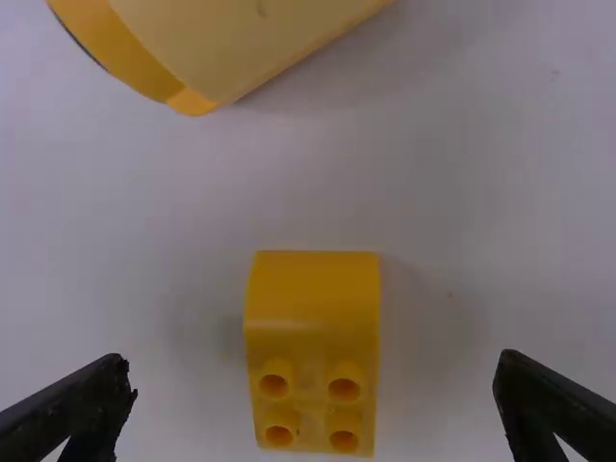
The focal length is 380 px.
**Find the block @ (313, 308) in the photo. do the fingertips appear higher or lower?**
lower

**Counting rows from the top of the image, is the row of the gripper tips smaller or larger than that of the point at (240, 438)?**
smaller

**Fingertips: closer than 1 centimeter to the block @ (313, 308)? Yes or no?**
no

